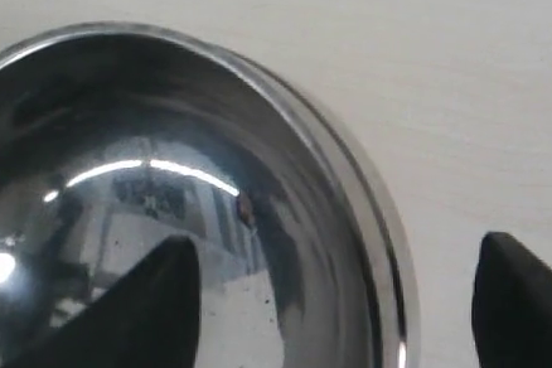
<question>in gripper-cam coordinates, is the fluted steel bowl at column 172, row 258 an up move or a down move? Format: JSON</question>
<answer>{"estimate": "up"}</answer>
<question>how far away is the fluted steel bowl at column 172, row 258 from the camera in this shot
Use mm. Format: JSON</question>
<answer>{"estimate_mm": 104}</answer>
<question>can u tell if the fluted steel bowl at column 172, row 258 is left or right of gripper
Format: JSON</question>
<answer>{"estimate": "left"}</answer>
